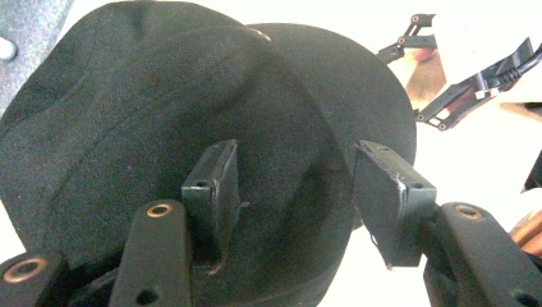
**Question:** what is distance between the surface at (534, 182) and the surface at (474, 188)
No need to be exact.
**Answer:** 158mm

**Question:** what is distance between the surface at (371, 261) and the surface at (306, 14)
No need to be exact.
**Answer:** 313mm

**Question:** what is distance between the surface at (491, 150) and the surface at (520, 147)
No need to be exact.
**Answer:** 31mm

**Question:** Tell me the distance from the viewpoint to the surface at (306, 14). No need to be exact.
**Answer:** 345mm

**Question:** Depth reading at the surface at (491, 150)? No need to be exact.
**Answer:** 319mm

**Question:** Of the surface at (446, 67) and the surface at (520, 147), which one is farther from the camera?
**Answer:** the surface at (520, 147)

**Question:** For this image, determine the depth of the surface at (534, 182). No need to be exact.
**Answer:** 394mm

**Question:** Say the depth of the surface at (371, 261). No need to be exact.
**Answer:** 330mm

